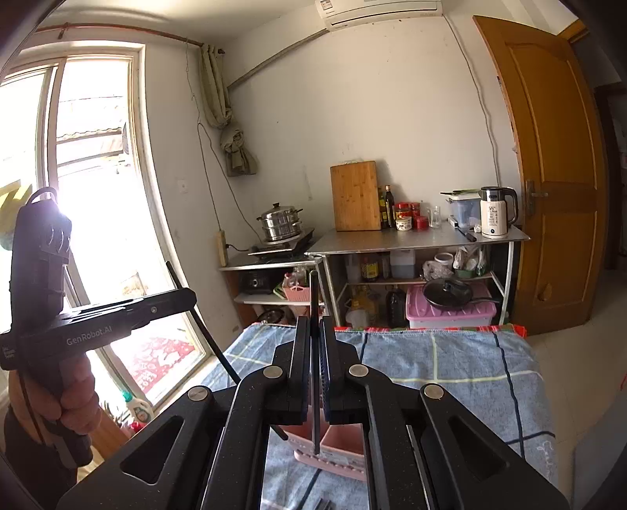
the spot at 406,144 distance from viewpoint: 1.29m
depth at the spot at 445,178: 1.26m
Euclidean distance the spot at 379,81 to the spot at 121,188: 3.23m
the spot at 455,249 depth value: 1.37m
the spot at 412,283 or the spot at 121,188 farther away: the spot at 121,188
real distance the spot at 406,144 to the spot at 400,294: 0.98m
